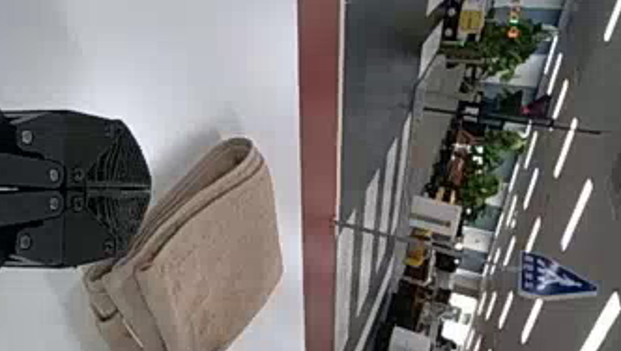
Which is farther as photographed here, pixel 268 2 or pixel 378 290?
pixel 378 290

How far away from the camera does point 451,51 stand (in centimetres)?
826.0

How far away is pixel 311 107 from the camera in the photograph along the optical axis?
2736 mm

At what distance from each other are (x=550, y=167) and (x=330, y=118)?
24.517ft

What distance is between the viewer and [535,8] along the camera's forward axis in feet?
43.16

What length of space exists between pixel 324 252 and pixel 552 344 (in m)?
4.20

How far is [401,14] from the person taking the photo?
473.8cm

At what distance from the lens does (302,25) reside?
7.790 ft

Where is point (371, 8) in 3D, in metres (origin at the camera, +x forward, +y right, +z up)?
(3.611, 0.520, 1.458)

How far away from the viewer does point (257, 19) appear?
1.381ft

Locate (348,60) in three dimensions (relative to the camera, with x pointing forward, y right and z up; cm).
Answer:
(330.7, 29.9, 92.1)

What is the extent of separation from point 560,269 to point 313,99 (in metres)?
2.20

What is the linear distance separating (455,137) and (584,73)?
492.6cm

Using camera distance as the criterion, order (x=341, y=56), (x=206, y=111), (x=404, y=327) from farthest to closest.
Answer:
(x=404, y=327) → (x=341, y=56) → (x=206, y=111)

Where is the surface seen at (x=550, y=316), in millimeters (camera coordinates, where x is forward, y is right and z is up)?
(6201, 3588, -2124)

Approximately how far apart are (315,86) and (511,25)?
7.42 meters

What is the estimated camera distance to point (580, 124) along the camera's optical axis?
24.753 ft

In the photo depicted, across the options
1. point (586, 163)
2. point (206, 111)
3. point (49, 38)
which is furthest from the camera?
point (586, 163)

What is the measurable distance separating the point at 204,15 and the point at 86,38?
0.11 m

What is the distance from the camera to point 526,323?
7289 mm

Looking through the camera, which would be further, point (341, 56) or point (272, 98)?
point (341, 56)

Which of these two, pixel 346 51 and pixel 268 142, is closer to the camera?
pixel 268 142

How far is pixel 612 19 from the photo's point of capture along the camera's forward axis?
7.16 metres
